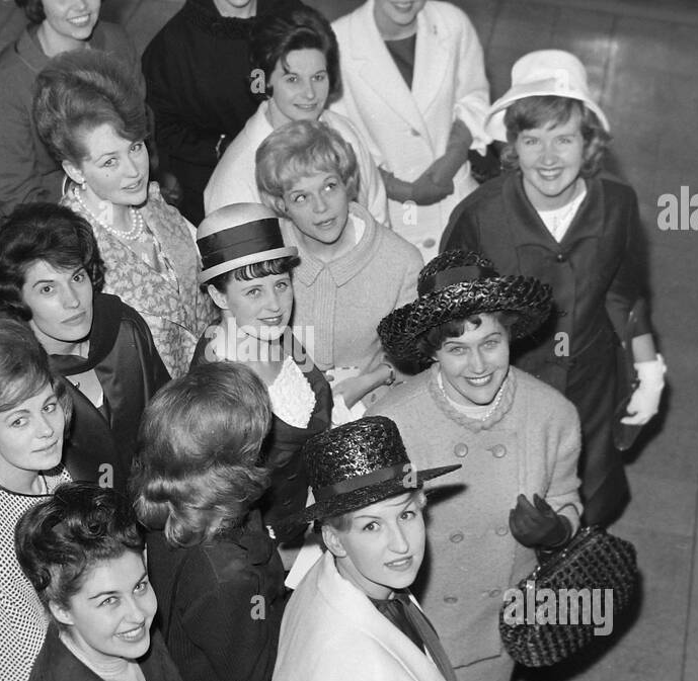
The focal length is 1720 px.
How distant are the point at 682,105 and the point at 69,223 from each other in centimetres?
464

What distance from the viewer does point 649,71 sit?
8252 millimetres

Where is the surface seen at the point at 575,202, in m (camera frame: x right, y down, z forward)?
(0.60, -0.36, 4.58)

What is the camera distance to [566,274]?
4559 millimetres

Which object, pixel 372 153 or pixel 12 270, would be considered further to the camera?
pixel 372 153

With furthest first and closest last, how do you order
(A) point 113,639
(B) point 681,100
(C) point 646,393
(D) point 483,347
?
(B) point 681,100 > (C) point 646,393 > (D) point 483,347 > (A) point 113,639

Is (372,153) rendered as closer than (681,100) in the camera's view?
Yes

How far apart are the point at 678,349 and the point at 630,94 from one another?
1.95 meters

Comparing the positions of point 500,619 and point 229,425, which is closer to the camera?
point 229,425

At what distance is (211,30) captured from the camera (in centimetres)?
531

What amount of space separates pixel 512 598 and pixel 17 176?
188 centimetres

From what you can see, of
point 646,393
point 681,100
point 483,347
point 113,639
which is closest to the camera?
point 113,639

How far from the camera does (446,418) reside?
4.06m

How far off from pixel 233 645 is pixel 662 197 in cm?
433

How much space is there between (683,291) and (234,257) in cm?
314

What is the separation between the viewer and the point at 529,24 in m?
8.49

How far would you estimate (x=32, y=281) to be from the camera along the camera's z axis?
396 centimetres

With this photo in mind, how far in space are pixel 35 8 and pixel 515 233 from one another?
168 cm

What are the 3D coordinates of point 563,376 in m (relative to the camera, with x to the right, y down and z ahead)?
(0.58, 0.10, 4.71)

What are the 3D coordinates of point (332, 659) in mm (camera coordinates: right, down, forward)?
(-30, 604, 3244)

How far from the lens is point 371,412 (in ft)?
13.6

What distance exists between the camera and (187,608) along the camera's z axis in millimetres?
3562

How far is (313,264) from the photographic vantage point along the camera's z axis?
14.8 feet
